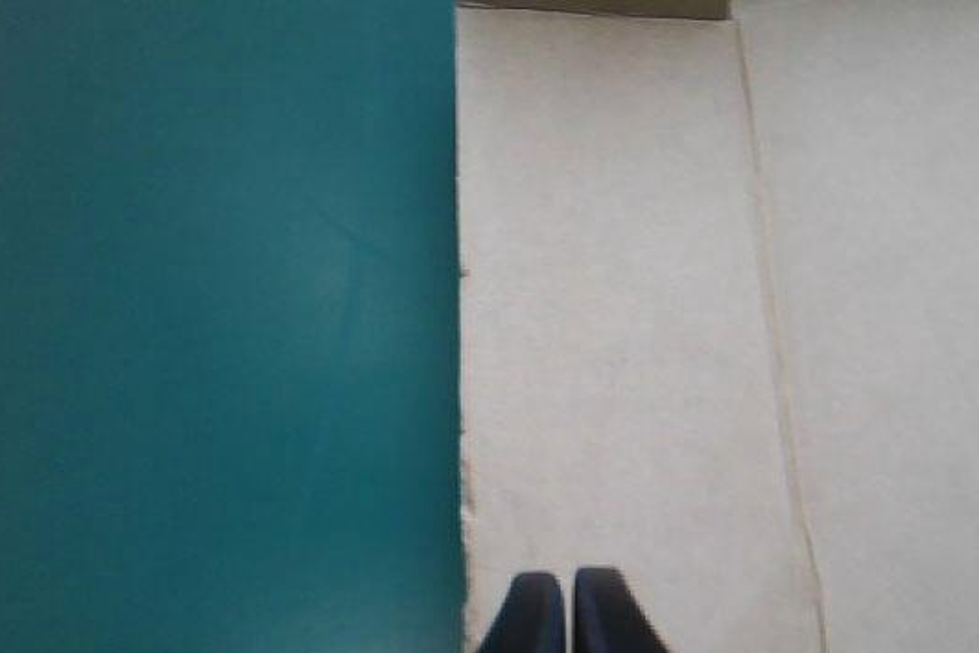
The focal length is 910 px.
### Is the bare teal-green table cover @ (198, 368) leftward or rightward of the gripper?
left

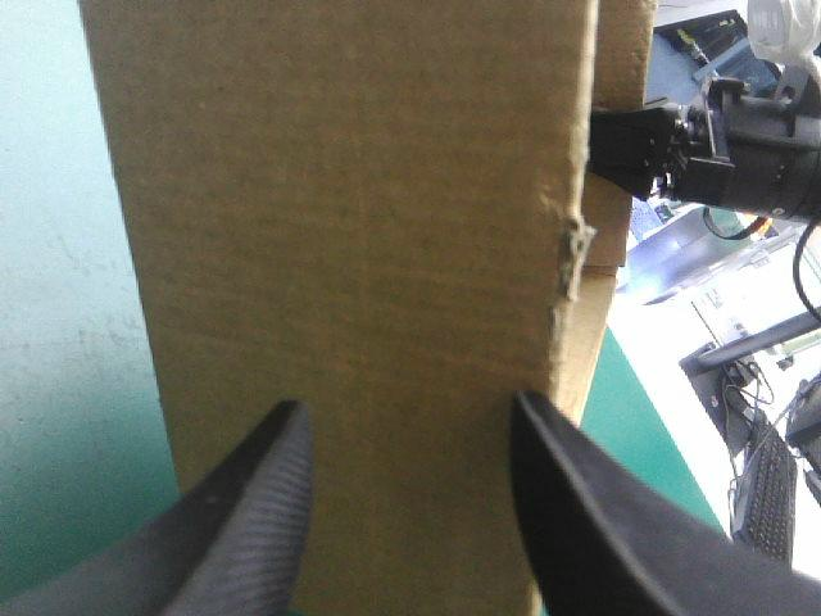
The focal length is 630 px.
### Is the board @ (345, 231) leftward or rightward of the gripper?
left

